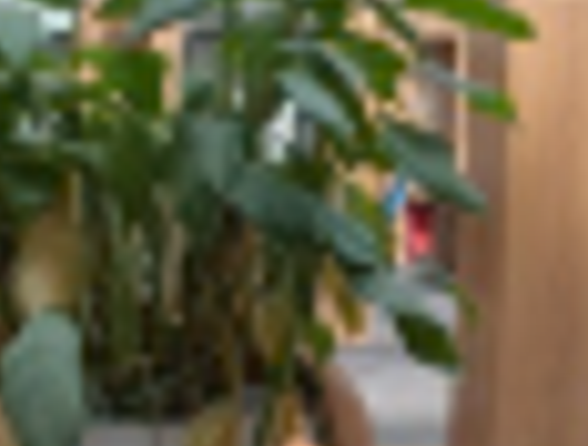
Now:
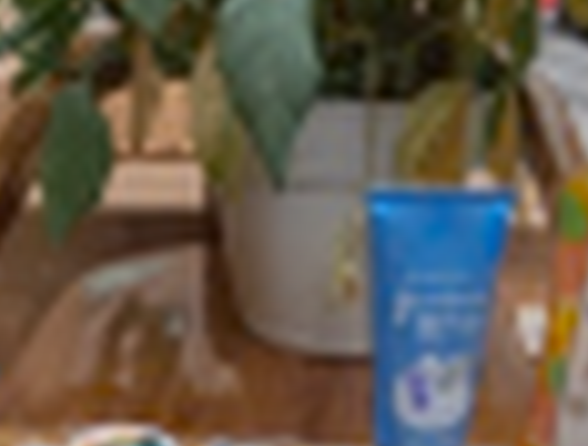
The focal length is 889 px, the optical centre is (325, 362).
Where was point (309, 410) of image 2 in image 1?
out of view
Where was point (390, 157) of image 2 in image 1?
out of view
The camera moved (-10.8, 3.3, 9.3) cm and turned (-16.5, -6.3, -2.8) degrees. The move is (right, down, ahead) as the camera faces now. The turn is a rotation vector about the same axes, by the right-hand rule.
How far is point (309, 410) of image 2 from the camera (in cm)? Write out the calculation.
Match in image 1: out of view, so can't triangulate
Estimated depth ≈ 84.9 cm
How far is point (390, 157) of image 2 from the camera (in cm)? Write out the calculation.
Match in image 1: out of view, so can't triangulate
Estimated depth ≈ 76.7 cm
